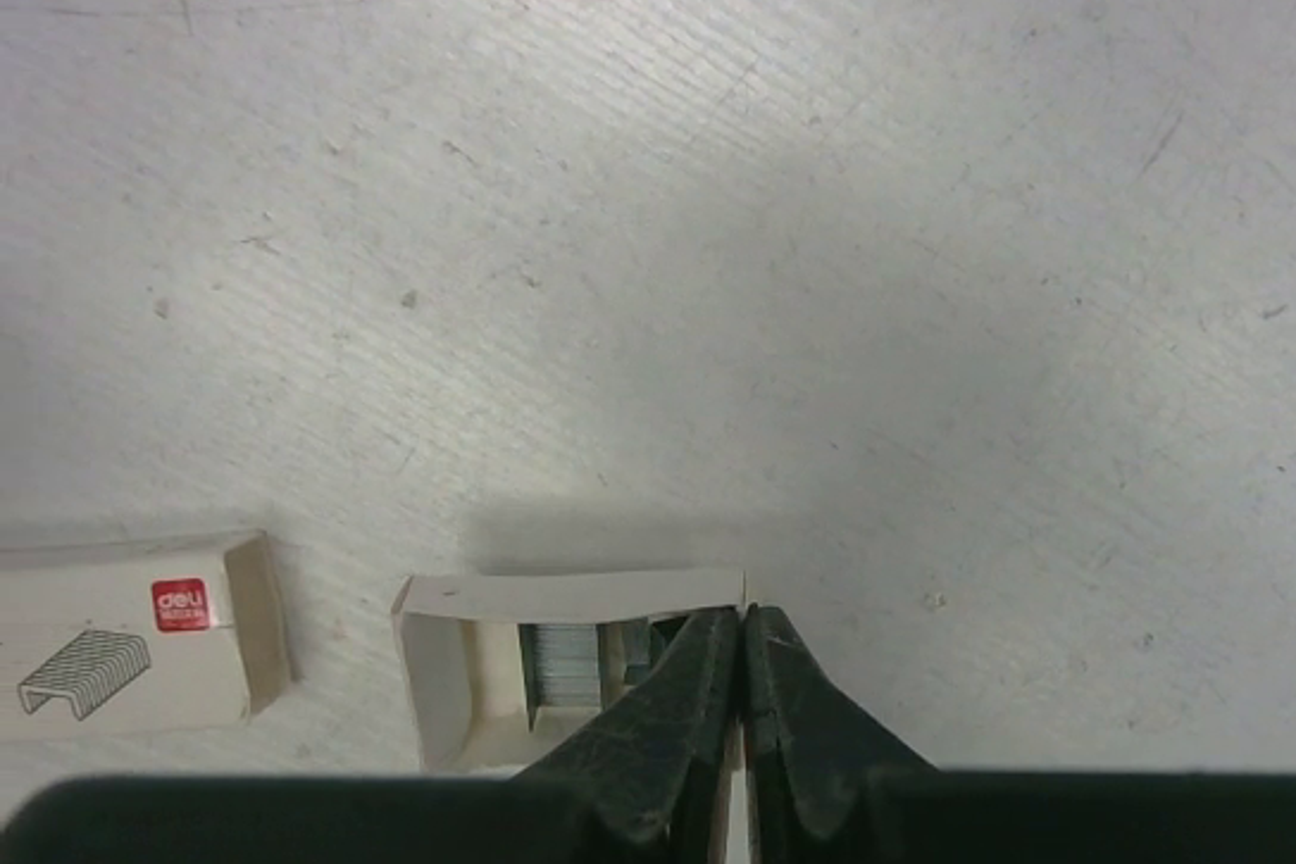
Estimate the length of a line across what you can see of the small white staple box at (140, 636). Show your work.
Real span: about 3.1 cm
Endpoints: (133, 543), (147, 729)
Span in pixels = sqrt((147 - 133)^2 + (729 - 543)^2) = 187 px
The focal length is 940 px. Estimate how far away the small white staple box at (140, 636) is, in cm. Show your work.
Depth = focal length * real span / span in pixels = 940 * 3.1 / 187 = 15.6 cm
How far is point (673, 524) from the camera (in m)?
0.167
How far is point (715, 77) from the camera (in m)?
0.144
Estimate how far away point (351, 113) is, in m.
0.143
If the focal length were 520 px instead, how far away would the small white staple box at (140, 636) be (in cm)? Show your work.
Depth = focal length * real span / span in pixels = 520 * 3.1 / 187 = 8.6 cm
